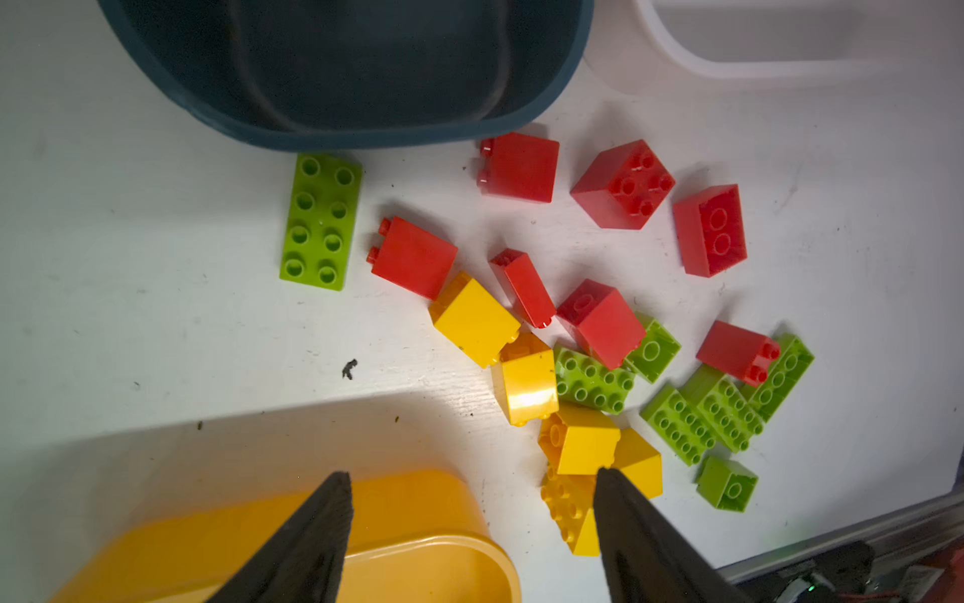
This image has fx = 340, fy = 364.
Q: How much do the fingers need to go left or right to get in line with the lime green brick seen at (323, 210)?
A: 80 millimeters left.
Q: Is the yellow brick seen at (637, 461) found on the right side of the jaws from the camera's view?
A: Yes.
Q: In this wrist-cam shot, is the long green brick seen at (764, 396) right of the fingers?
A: Yes.
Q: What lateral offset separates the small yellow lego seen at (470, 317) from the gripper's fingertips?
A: 4 millimeters left.
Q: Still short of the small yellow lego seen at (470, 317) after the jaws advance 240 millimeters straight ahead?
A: No.
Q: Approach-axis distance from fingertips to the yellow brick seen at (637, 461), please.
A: 95 millimeters.
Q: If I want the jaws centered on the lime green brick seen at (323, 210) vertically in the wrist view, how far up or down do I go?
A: 47 millimeters up.
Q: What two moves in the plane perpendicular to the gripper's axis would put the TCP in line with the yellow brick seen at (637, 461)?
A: 110 millimeters right, 109 millimeters down.
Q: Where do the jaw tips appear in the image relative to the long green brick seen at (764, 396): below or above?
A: Below.
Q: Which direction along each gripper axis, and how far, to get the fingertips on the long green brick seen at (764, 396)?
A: 235 millimeters right, 103 millimeters down, 148 millimeters forward.
